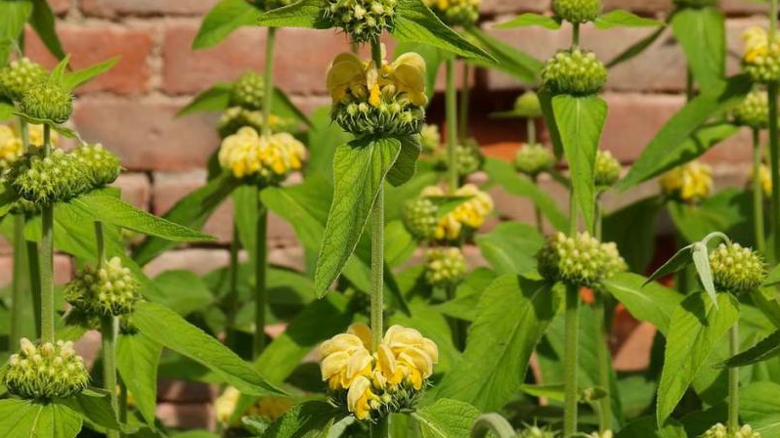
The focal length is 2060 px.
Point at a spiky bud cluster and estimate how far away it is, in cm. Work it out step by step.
Position in the image: (46, 371)
Opposite edges: (5, 371), (88, 371)
Span in the image = 88 - 5 = 83 px
Actual span: about 4.0 cm
Distance from the camera = focal length * actual span / span in the image = 2060 * 4.0 / 83 = 99.3 cm
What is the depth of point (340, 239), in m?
0.85
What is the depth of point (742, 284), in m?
1.08
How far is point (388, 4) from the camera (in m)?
0.89
